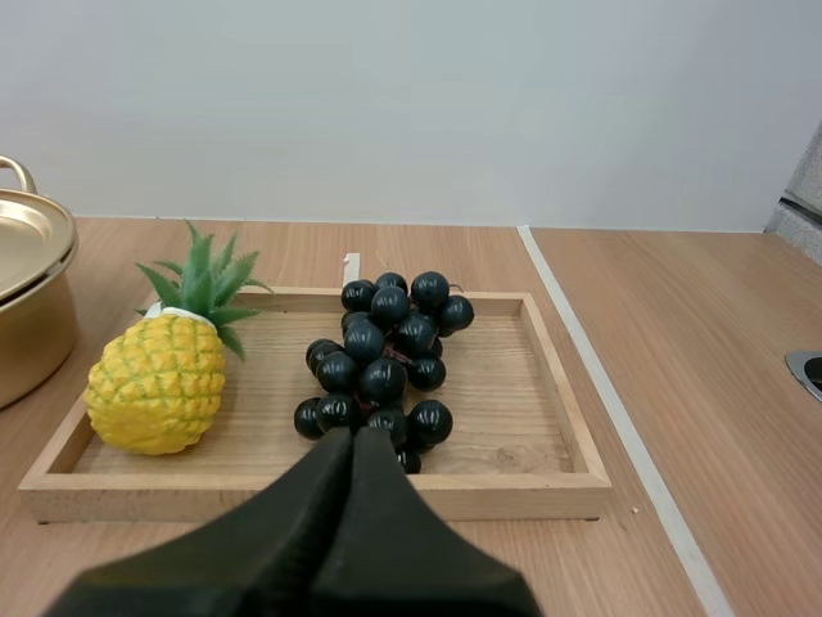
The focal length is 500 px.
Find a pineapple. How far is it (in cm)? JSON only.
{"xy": [158, 379], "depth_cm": 21.5}
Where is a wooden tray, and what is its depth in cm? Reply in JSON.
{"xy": [518, 459], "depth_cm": 25.6}
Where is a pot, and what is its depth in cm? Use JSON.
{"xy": [39, 230], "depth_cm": 30.1}
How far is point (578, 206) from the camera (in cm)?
48.6
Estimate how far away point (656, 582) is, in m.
0.214
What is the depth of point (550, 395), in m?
0.289
